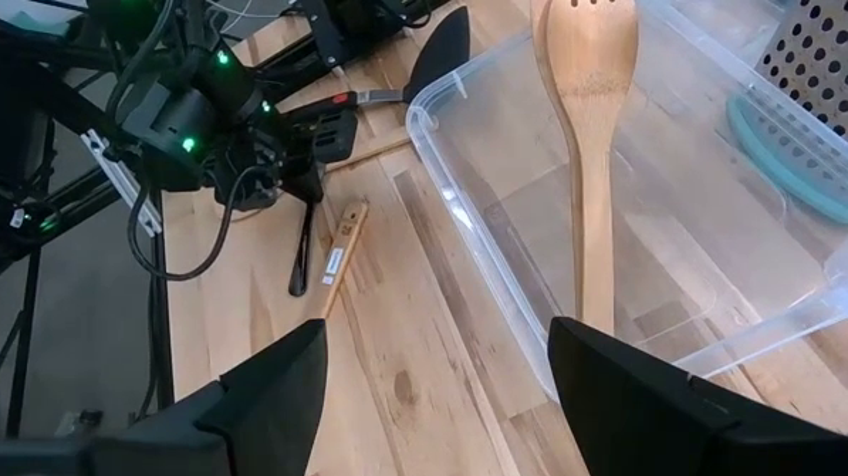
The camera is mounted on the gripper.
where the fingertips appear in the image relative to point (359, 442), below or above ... above
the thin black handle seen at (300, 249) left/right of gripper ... left
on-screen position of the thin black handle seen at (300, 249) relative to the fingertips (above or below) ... above
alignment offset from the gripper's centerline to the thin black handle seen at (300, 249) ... left by 12.6 cm and down by 11.9 cm
